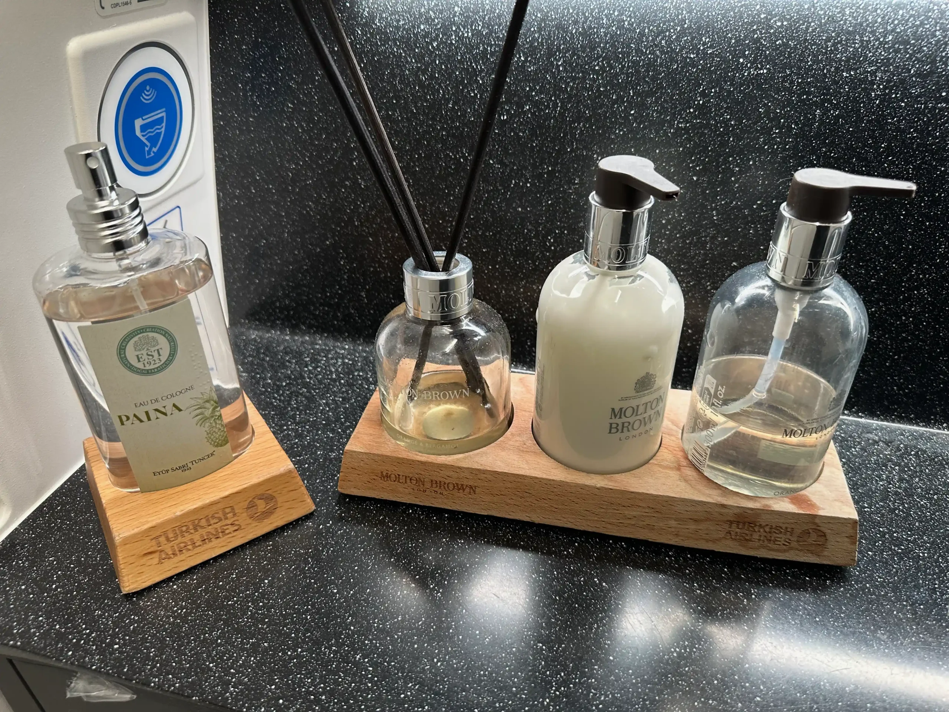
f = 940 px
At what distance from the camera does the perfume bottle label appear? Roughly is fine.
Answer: Approx. 44 cm.
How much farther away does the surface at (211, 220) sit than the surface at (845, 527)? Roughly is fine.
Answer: Approx. 16 cm.
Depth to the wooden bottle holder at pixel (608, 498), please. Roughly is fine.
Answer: Approx. 46 cm.
